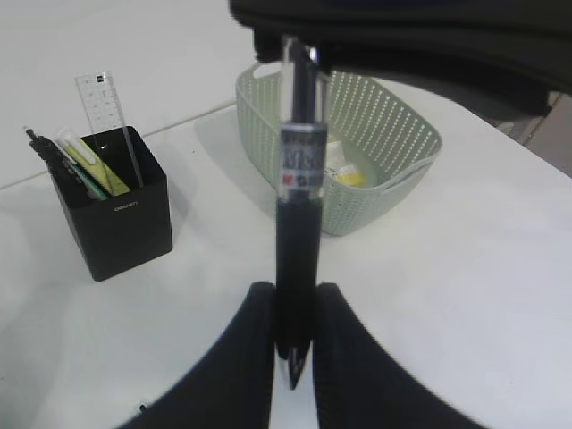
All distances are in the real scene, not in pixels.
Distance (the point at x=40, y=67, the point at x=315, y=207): 61.7 cm.
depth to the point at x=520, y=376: 38.8 cm.
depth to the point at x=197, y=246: 43.5 cm.
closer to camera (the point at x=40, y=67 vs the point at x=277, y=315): The point at x=277, y=315.
